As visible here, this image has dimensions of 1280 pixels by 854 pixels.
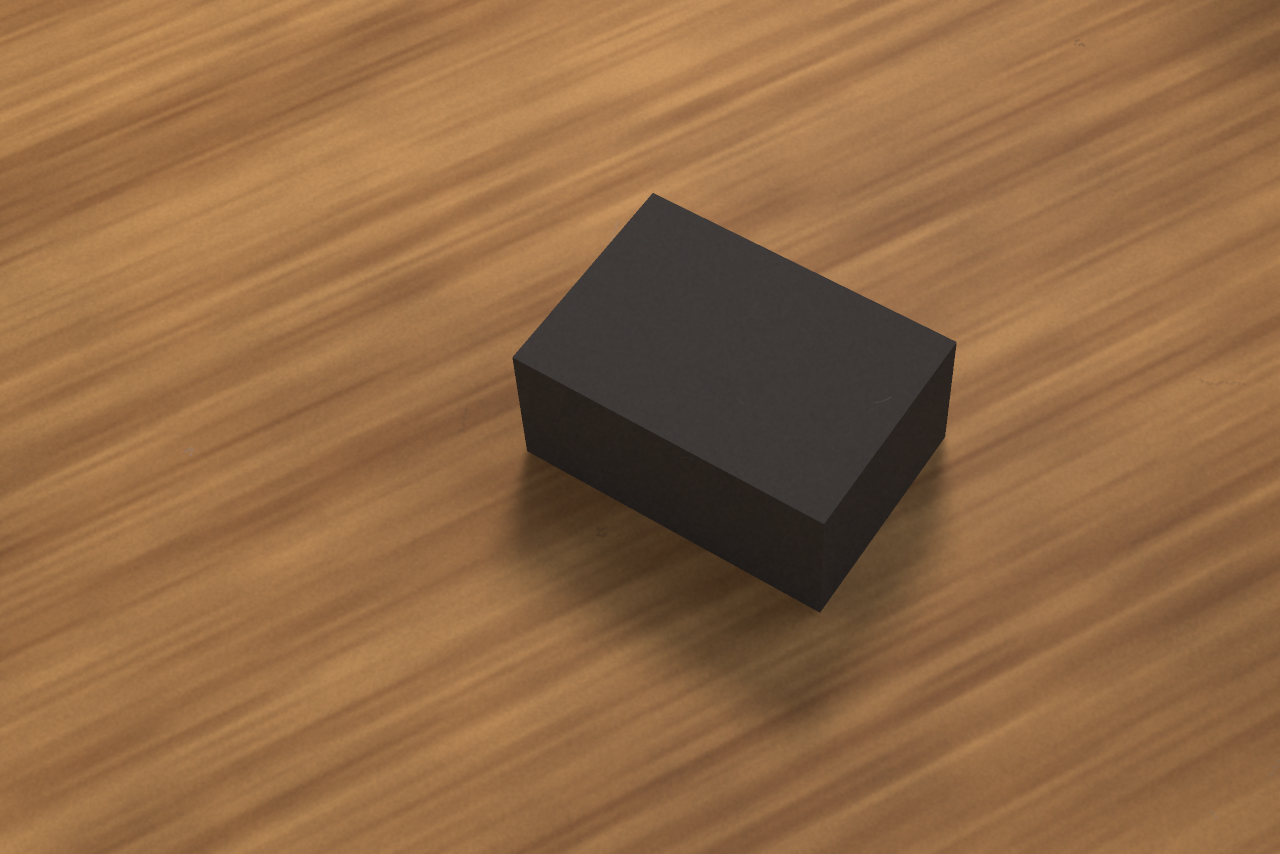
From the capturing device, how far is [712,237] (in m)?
0.406

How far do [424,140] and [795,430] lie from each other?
12.3cm

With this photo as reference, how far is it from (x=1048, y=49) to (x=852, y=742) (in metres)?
0.166

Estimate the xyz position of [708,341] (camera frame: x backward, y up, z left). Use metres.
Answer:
(-0.393, 0.015, -0.012)

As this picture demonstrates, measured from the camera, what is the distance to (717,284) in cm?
40.0

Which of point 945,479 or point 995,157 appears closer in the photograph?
point 945,479

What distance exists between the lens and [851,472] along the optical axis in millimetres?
377

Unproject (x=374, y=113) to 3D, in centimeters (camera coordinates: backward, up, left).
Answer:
(-46.7, 6.5, 5.5)

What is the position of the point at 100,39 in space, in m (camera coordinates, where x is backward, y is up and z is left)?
(-0.483, 0.084, 0.116)

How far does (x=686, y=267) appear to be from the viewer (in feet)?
1.321

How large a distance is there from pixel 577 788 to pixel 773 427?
70 mm

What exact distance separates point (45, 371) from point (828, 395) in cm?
15.5

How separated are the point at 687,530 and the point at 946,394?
52mm

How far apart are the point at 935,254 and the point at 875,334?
53 mm

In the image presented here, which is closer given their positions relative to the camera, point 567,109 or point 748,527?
point 748,527

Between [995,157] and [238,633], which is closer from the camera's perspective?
[238,633]

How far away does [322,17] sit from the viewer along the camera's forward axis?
1.587 ft

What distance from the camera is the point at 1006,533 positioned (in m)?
0.403

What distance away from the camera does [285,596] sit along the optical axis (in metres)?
0.403

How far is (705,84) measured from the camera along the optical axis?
468mm

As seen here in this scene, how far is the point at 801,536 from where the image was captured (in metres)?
0.379
